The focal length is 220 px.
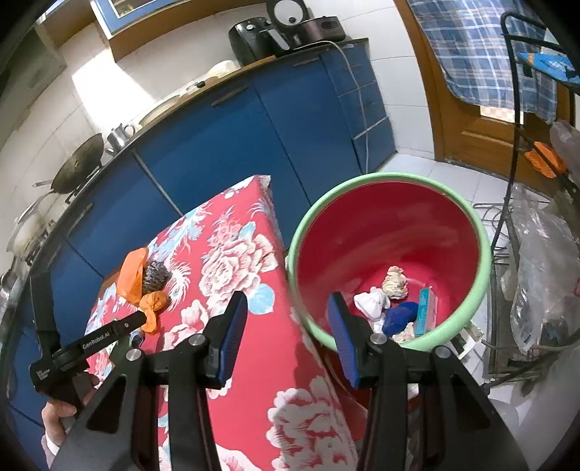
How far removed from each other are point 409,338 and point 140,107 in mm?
1382

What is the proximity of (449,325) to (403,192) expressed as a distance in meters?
0.208

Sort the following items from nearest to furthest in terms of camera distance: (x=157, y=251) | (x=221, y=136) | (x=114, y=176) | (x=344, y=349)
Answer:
1. (x=344, y=349)
2. (x=157, y=251)
3. (x=114, y=176)
4. (x=221, y=136)

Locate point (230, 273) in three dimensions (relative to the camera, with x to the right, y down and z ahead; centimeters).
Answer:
(-7.2, 4.2, 26.8)

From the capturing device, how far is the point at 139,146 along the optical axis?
1.750ft

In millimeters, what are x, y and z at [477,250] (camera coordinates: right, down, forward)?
(193, 10, 167)

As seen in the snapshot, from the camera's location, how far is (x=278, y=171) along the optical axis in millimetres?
860

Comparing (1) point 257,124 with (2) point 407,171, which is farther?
(2) point 407,171

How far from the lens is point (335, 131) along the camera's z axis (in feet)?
3.104

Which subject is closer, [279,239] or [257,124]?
[279,239]

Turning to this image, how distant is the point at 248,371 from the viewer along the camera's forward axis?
6.62 inches

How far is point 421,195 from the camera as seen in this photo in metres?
0.266

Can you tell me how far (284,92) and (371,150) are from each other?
0.627m

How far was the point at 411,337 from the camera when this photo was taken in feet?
1.037

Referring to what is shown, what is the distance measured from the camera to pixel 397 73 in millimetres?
850

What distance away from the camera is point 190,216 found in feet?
1.514

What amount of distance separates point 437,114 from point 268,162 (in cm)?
94.3

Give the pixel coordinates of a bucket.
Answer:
(482, 265)
